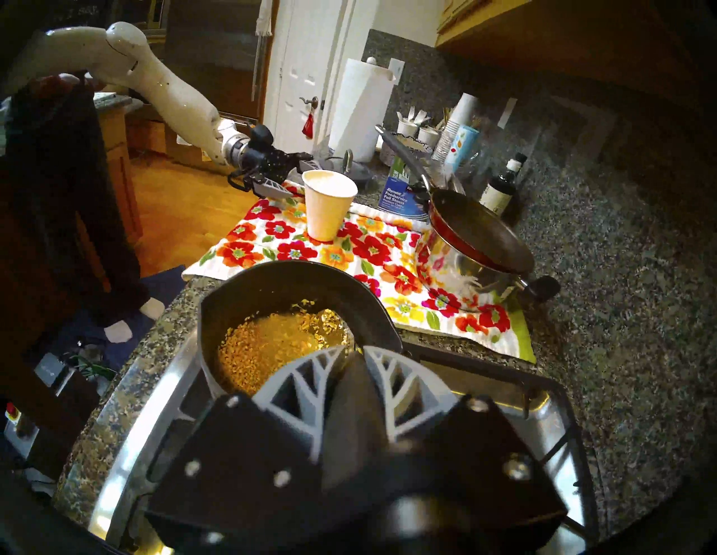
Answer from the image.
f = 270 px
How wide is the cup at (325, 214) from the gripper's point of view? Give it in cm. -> Around 7.8 cm
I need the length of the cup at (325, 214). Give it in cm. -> Around 12.0 cm
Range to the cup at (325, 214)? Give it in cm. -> Around 45.8 cm
